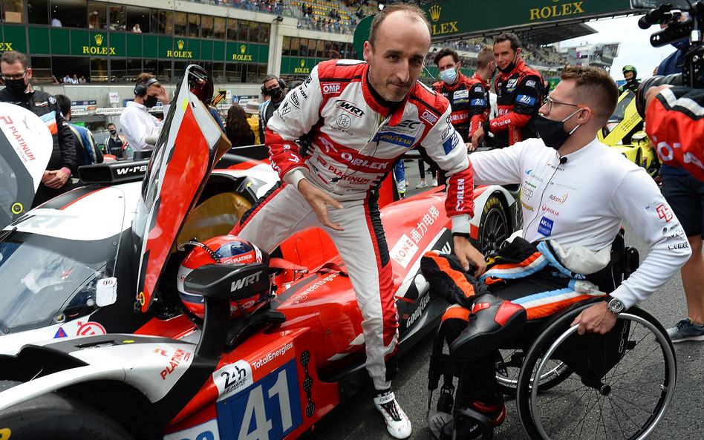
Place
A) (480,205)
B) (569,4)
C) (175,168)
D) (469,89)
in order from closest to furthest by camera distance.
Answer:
(175,168) < (480,205) < (469,89) < (569,4)

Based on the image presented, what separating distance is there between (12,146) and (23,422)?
1.50 meters

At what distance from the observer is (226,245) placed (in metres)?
2.02

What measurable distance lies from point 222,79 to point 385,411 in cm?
3132

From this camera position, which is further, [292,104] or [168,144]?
[292,104]

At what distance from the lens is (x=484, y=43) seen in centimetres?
4978

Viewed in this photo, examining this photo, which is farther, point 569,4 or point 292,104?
point 569,4

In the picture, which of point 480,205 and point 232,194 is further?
point 480,205

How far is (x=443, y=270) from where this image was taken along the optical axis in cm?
217

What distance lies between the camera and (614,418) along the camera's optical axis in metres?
2.41

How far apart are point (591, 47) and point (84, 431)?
192ft

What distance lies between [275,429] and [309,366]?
0.29 meters

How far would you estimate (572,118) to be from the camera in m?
2.12

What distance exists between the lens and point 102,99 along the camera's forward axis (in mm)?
24703

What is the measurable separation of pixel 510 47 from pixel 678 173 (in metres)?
2.38

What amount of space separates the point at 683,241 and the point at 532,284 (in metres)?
0.58

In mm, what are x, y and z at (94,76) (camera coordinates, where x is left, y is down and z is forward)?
(12771, -7150, 25391)

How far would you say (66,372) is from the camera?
139cm

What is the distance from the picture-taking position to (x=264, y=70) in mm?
33219

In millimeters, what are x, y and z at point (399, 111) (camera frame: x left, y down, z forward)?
(-213, -491, 2314)

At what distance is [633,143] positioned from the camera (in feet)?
23.6

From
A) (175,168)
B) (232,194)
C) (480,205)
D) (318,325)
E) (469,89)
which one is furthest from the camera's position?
(469,89)

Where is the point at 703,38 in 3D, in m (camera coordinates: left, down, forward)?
(-1.32, -0.68, 1.92)
